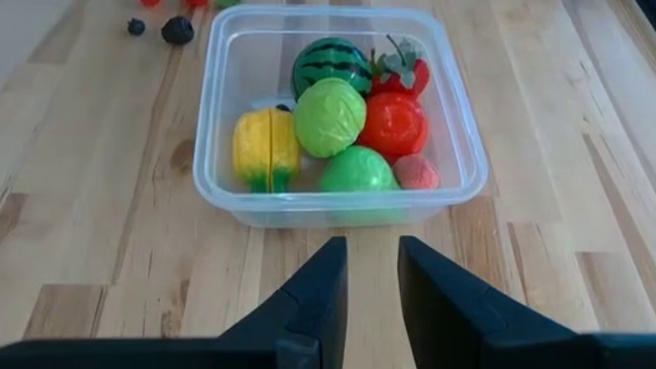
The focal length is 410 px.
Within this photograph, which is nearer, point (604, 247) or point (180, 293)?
point (180, 293)

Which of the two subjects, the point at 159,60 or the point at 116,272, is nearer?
the point at 116,272

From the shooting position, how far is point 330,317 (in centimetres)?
6.8

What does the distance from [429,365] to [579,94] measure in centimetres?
39.9

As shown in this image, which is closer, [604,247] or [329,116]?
[329,116]

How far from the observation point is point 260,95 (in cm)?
34.7

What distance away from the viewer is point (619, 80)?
1.325 ft

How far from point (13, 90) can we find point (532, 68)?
1.537ft

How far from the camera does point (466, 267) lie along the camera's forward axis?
0.28 m

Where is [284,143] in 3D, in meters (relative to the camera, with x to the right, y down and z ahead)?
(-0.029, -0.027, 0.272)

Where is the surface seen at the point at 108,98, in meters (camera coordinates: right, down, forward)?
(-0.181, -0.071, 0.337)

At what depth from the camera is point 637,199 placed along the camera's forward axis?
0.33 meters

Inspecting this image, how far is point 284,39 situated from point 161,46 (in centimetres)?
13.0

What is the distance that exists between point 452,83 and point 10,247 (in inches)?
12.28

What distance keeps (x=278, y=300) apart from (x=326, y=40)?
0.872 feet

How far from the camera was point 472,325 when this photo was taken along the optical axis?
6.1 centimetres

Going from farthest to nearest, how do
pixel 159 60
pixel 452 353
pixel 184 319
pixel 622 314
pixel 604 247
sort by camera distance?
pixel 159 60
pixel 604 247
pixel 622 314
pixel 184 319
pixel 452 353

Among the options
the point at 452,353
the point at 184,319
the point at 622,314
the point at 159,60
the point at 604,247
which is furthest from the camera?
the point at 159,60

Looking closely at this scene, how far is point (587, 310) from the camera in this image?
0.27 metres

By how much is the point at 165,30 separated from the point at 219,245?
215 mm

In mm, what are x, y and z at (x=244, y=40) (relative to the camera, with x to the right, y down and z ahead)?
(-64, -110, 314)

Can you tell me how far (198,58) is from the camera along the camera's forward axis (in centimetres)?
37.0

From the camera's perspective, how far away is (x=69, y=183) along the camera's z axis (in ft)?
0.96
